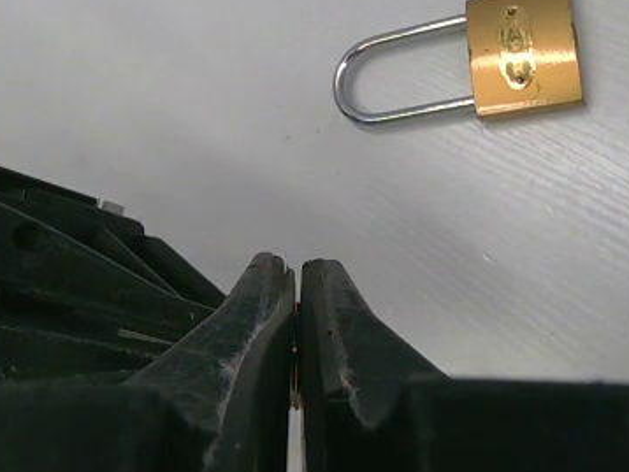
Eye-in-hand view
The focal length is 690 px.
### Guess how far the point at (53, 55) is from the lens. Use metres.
0.446

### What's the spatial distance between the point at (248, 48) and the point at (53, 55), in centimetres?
15.5

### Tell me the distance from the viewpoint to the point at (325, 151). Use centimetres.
34.5

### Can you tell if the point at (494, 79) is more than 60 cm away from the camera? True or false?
false

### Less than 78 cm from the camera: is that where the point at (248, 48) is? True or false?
true

